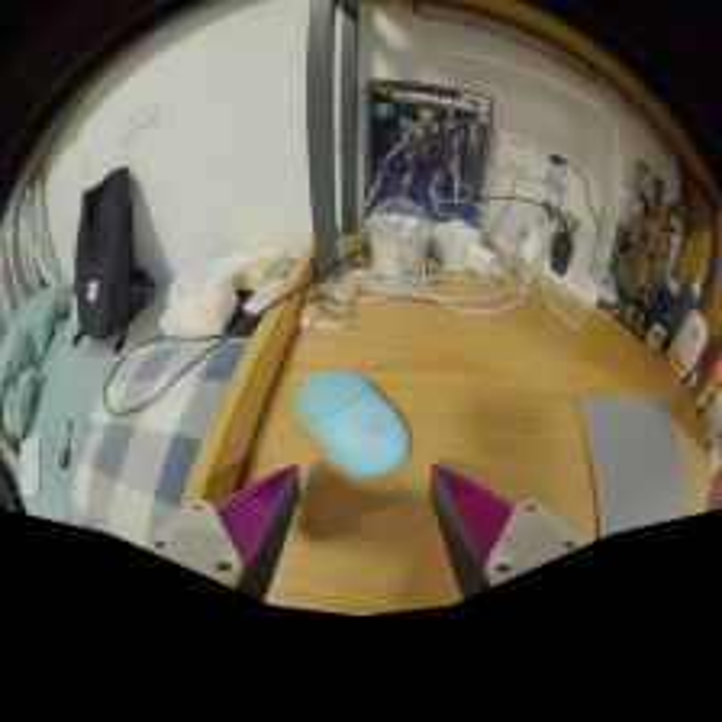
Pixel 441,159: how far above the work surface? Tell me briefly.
Pixel 441,159 is 170mm above the work surface.
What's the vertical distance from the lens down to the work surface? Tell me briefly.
The lens's height over the work surface is 221mm.
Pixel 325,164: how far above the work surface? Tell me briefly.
Relative to the work surface, the height of pixel 325,164 is 172mm.
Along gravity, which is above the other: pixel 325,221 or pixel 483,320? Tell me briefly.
Of pixel 325,221 and pixel 483,320, pixel 325,221 is higher.
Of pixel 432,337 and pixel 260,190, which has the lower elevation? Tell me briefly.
The one that's lower is pixel 432,337.
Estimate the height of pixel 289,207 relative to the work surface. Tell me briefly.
Relative to the work surface, the height of pixel 289,207 is 47mm.
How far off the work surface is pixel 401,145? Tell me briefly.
Measured up from the work surface, pixel 401,145 is at 187mm.
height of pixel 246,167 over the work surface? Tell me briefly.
Pixel 246,167 is 151mm above the work surface.
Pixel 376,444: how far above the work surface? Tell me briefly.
Relative to the work surface, the height of pixel 376,444 is 28mm.
